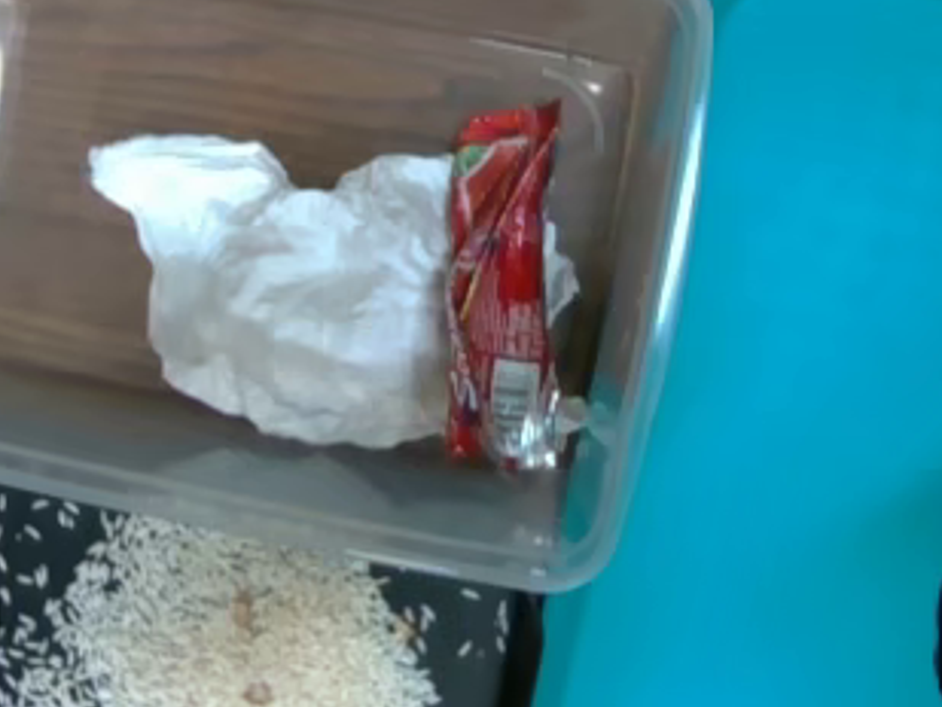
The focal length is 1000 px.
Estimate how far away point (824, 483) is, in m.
0.370
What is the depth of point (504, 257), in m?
0.344
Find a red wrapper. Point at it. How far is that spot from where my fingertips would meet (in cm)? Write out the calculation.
Where the fingertips would meet: at (463, 587), depth: about 9.5 cm
Red wrapper: at (501, 175), depth: about 35.4 cm
Forward = object depth - fingertip depth = 35.4 - 9.5 = 25.9 cm
Right of the fingertips: about 1.1 cm
Down from the fingertips: about -5.6 cm
Straight-line distance = sqrt(forward^2 + right^2 + down^2) = sqrt(25.9^2 + 1.1^2 + (-5.6)^2) = 26.5 cm
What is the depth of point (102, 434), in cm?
34.0
